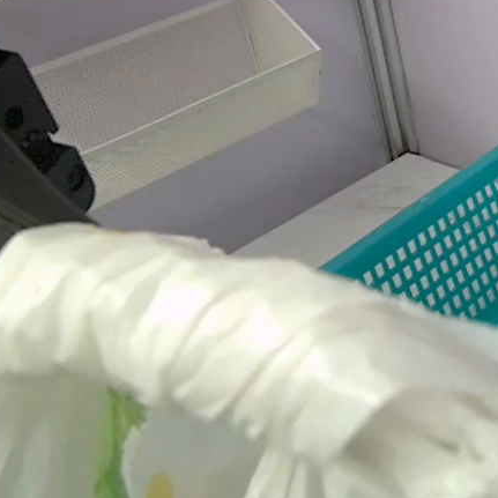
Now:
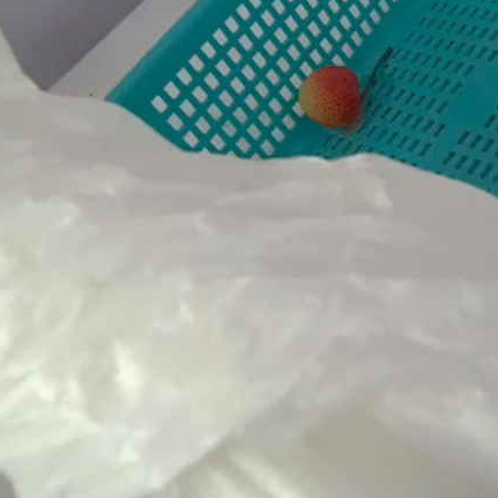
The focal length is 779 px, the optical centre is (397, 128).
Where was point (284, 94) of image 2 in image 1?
hidden
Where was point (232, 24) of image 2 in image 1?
hidden
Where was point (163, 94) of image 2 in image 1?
hidden
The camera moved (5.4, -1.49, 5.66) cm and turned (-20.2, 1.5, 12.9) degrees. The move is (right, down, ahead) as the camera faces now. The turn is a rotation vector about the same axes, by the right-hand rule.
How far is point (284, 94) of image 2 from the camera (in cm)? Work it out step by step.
In image 1: hidden, so can't triangulate
Depth by eye ≈ 50.1 cm
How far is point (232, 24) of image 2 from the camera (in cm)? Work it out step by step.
In image 1: hidden, so can't triangulate
Depth by eye ≈ 47.3 cm
